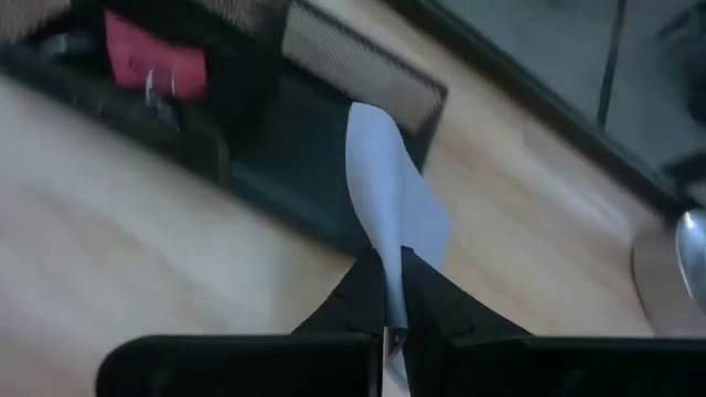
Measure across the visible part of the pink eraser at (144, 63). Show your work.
Real span ≈ 5.4 cm
Endpoints: (106, 46), (206, 90)
Span in the image = sqrt((206 - 106)^2 + (90 - 46)^2) = 109 px
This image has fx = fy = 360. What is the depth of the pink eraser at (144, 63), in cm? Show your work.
Distance = focal length * real span / span in the image = 360 * 5.4 / 109 = 17.8 cm
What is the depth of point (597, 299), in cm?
24.9
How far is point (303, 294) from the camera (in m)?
0.178
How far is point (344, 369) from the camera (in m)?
0.036
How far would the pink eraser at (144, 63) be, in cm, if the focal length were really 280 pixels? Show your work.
Distance = focal length * real span / span in the image = 280 * 5.4 / 109 = 13.9 cm
